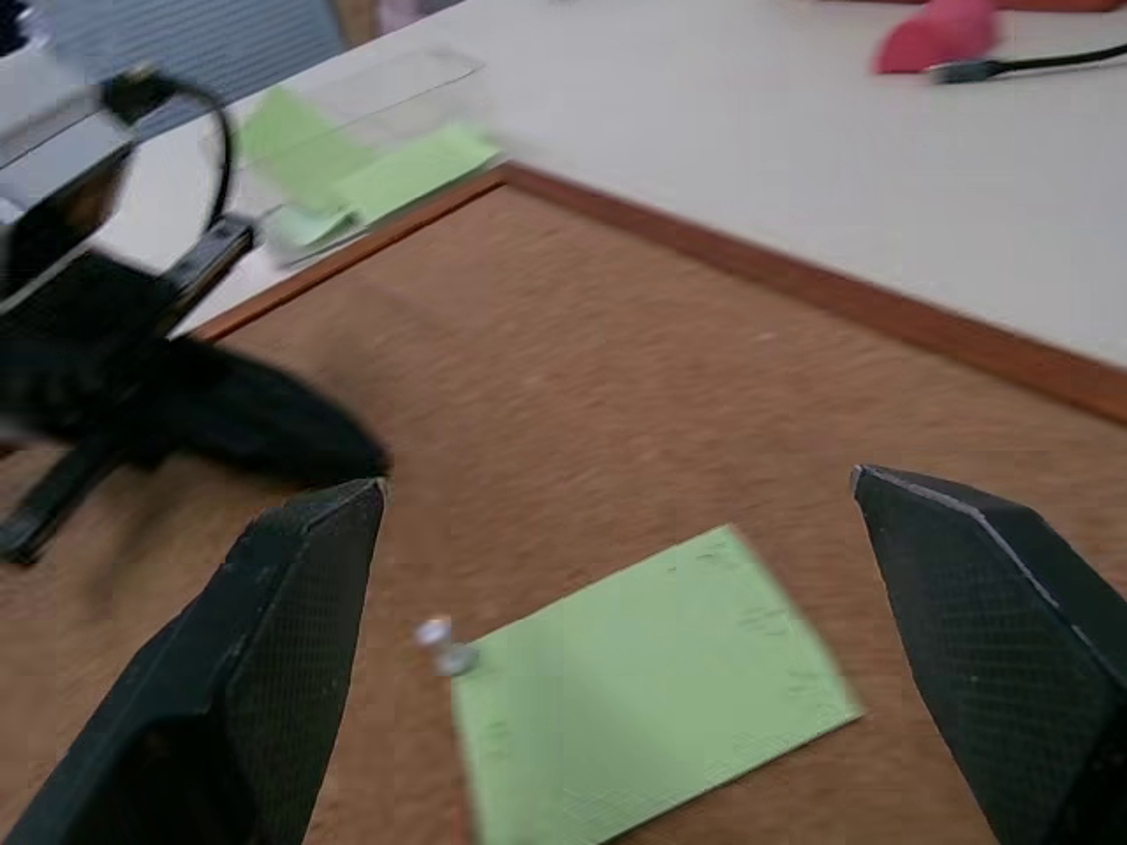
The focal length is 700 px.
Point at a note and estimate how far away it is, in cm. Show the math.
Pixel: (666, 678)
Endpoints: (471, 775), (800, 614)
Apparent size = √((800 - 471)² + (775 - 614)²) = 366 px
Actual size ≈ 7.6 cm
Depth = focal length · actual size / apparent size = 700 · 7.6 / 366 = 14.5 cm
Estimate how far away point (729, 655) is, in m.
0.145
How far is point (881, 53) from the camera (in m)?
0.368
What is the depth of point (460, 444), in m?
0.212
